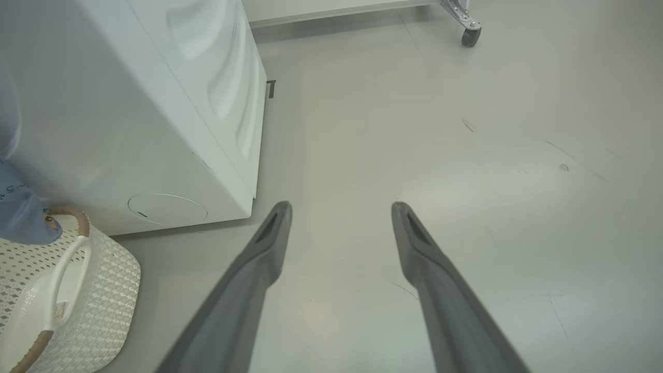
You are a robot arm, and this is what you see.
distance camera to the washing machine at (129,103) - 23.9 centimetres.
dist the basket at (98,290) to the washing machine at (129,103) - 25.9 centimetres.
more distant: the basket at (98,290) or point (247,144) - Point (247,144).
